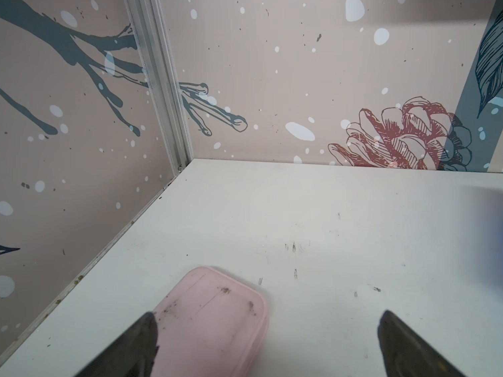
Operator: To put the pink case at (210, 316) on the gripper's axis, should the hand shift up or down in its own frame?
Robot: Down.
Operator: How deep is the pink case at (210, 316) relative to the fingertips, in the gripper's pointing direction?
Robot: 5.8 cm.
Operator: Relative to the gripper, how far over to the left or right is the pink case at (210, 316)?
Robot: Left: 4.5 cm.
